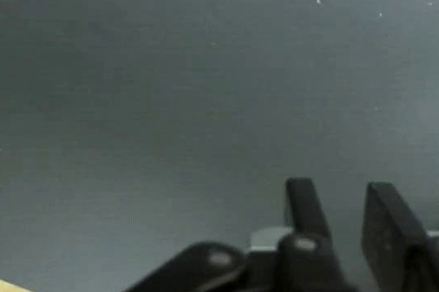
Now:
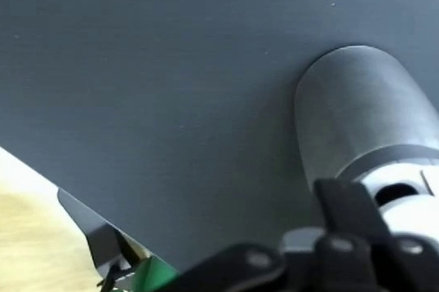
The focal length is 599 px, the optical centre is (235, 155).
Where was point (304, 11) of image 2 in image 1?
out of view
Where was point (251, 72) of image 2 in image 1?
hidden
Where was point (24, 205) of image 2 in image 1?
out of view
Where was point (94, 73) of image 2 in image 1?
hidden
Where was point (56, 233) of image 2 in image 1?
out of view
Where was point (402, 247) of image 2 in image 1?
on the gripper
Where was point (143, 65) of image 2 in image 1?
hidden
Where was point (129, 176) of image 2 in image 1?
out of view
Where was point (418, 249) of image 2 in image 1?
on the gripper
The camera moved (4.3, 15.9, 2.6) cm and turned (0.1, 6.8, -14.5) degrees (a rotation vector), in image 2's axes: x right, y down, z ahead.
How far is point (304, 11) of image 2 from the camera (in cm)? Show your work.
In image 1: out of view, so can't triangulate
Depth ≈ 46.1 cm
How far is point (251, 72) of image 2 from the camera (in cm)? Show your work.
In image 1: hidden, so can't triangulate
Depth ≈ 48.2 cm
